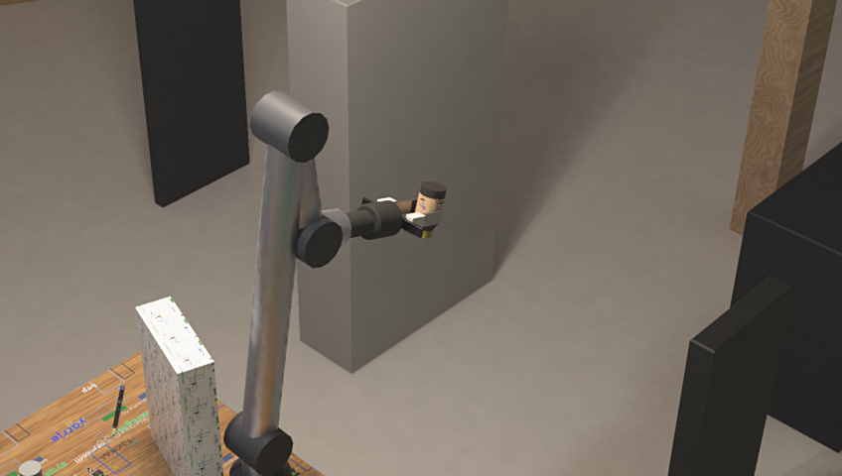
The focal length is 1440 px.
point-to-point distance the bottle at 430,201–the box at 180,391: 0.5m.
farther one between the box at 180,391 and the surface at 259,166: The surface at 259,166.
lens-to-bottle at 430,201 distance: 2.4m.
the surface at 190,435 range from camera: 2.3m.
measured depth of the surface at 500,469: 3.4m.
the surface at 211,83 depth: 4.2m.
